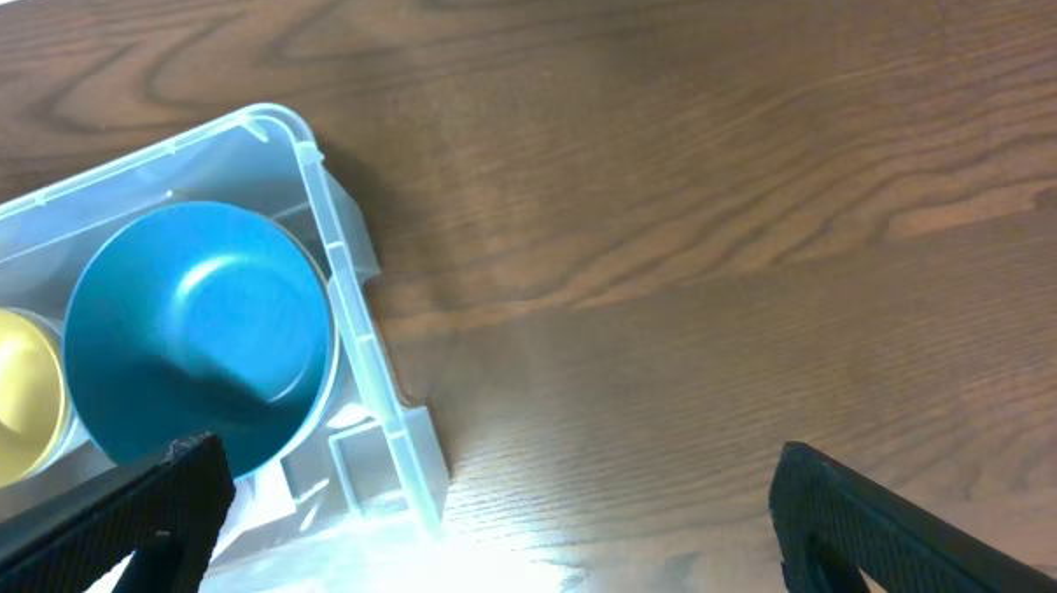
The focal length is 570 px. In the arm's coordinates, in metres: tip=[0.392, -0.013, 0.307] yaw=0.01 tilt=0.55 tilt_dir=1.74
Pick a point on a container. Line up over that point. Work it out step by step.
Container: pixel (366, 467)
Spot straight below the gripper: (536, 374)
Offset right in the image ≈ -0.123 m
Offset up in the image ≈ -0.069 m
Image right, in the arm's axes = (cos(yaw), sin(yaw)) = (cos(0.01), sin(0.01)) = (1.000, 0.010)
Image up, in the arm's axes = (-sin(yaw), cos(yaw)) = (-0.010, 1.000)
Move = offset right * image right + offset up * image up = -0.123 * (1.000, 0.010) + (-0.069) * (-0.010, 1.000) = (-0.122, -0.070) m
New position = tip + move = (0.392, -0.013) + (-0.122, -0.070) = (0.270, -0.083) m
Distance to move = sqrt((-0.122)^2 + (-0.070)^2) = 0.141 m
Lined up already (within 0.02 m)? 0.141 >= 0.02, so no
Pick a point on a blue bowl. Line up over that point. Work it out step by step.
Blue bowl: pixel (200, 341)
Spot straight below the gripper: (536, 374)
Offset right in the image ≈ -0.233 m
Offset up in the image ≈ 0.022 m
Image right, in the arm's axes = (cos(yaw), sin(yaw)) = (cos(0.01), sin(0.01)) = (1.000, 0.010)
Image up, in the arm's axes = (-sin(yaw), cos(yaw)) = (-0.010, 1.000)
Move = offset right * image right + offset up * image up = -0.233 * (1.000, 0.010) + 0.022 * (-0.010, 1.000) = (-0.233, 0.020) m
New position = tip + move = (0.392, -0.013) + (-0.233, 0.020) = (0.159, 0.007) m
Distance to move = sqrt((-0.233)^2 + 0.020^2) = 0.234 m
Lined up already (within 0.02 m)? 0.234 >= 0.02, so no
